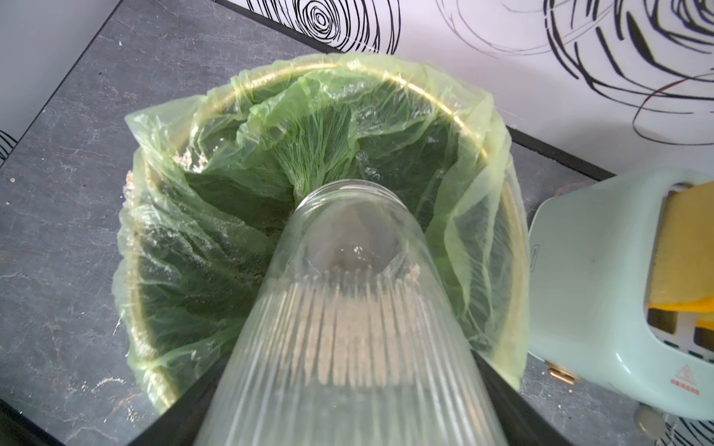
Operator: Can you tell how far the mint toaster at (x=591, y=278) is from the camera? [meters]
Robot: About 0.263 meters.
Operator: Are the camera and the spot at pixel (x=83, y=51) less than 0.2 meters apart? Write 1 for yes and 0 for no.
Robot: 0
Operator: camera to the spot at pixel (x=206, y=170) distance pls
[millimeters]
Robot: About 149 millimeters.
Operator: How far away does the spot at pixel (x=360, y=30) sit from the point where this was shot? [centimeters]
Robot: About 44.1 centimeters.
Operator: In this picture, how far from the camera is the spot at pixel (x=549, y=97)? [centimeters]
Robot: About 38.2 centimeters.
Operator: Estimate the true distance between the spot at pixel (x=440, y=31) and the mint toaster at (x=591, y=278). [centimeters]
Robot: About 36.7 centimeters.
